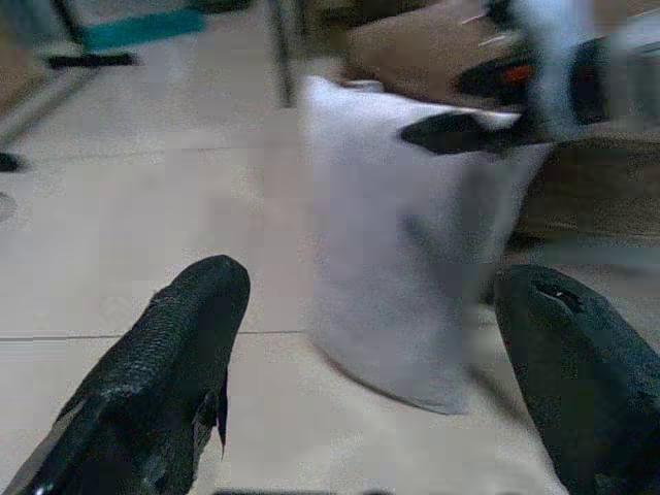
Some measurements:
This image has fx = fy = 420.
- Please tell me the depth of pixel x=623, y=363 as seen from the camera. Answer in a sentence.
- I'd say 6.5 cm.
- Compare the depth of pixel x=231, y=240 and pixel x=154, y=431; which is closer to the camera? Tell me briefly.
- Pixel x=154, y=431.
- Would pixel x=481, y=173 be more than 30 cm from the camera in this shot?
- Yes
